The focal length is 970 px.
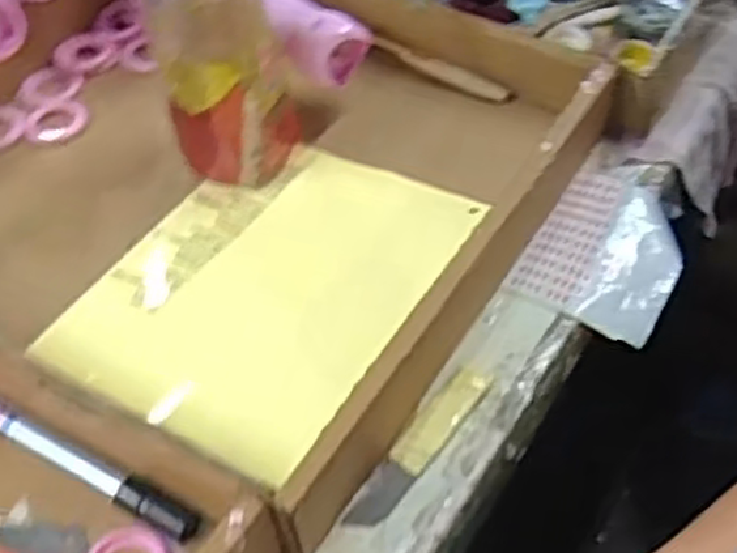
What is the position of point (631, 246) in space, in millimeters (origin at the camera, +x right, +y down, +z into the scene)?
(158, -18, 565)

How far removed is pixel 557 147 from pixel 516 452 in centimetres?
17.6

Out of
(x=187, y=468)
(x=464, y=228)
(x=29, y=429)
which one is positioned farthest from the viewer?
(x=464, y=228)

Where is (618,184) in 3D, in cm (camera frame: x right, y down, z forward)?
(15.9, -5.8, 59.9)

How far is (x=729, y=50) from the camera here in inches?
26.05

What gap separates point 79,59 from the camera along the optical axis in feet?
2.303

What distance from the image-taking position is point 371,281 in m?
0.547

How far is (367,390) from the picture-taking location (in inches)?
18.22

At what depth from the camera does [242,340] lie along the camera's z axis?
1.754 feet

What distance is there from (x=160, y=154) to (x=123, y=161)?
0.075ft

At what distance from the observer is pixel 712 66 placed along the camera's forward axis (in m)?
0.666

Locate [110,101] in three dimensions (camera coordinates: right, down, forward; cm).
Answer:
(-16.6, -11.6, 66.8)

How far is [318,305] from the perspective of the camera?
54.1cm

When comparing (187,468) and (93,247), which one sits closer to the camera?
(187,468)

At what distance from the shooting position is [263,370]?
0.526 meters

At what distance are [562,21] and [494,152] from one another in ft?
0.455

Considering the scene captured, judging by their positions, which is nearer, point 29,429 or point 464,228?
point 29,429

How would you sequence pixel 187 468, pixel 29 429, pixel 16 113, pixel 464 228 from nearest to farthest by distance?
pixel 187 468
pixel 29 429
pixel 464 228
pixel 16 113

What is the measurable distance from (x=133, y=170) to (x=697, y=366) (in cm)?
70.7

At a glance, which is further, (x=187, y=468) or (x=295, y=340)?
(x=295, y=340)

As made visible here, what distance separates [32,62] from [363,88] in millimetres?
226

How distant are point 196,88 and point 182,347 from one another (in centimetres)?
14.4

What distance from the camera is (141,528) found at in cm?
47.5
